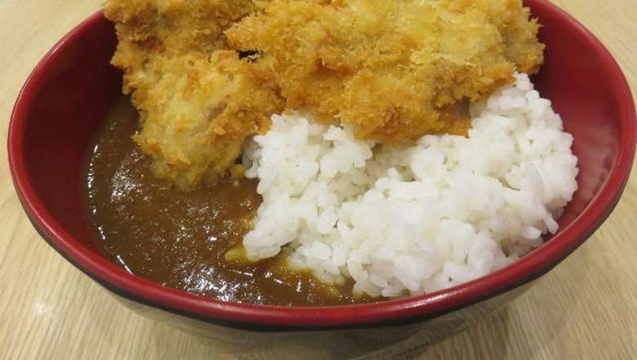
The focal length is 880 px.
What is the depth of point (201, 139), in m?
0.252
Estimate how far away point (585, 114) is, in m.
0.252
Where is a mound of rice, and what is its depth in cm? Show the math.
Position in the image: (412, 197)
Endpoints: (256, 219), (576, 173)
Size in the image = √((576 − 256)² + (219 − 173)²) = 323 px
Physical size ≈ 9.0 cm
Depth = focal length × physical size / size in the image = 880 × 9.0 / 323 = 24.5 cm
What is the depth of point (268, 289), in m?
0.236
